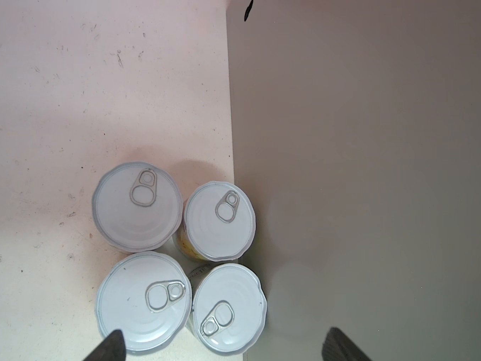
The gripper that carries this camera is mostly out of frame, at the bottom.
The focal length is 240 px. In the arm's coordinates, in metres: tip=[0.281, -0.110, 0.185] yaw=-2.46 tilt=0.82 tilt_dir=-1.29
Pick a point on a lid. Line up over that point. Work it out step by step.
Lid: at (144, 290)
Spot straight below the gripper: (166, 312)
Gap right in the image ≈ -0.020 m
Gap up in the image ≈ 0.017 m
Image right, in the arm's axes = (cos(yaw), sin(yaw)) = (cos(-2.46), sin(-2.46)) = (-0.777, -0.630)
Image up, in the arm's axes = (-sin(yaw), cos(yaw)) = (0.630, -0.777)
Move = gap right * image right + gap up * image up = -0.020 * (-0.777, -0.630) + 0.017 * (0.630, -0.777) = (0.026, -0.001) m
Target = tip + move = (0.281, -0.110) + (0.026, -0.001) = (0.307, -0.111) m
Distance to move = sqrt(0.026^2 + (-0.001)^2) = 0.026 m
Lined up before the move (within 0.02 m)? 0.026 >= 0.02, so no
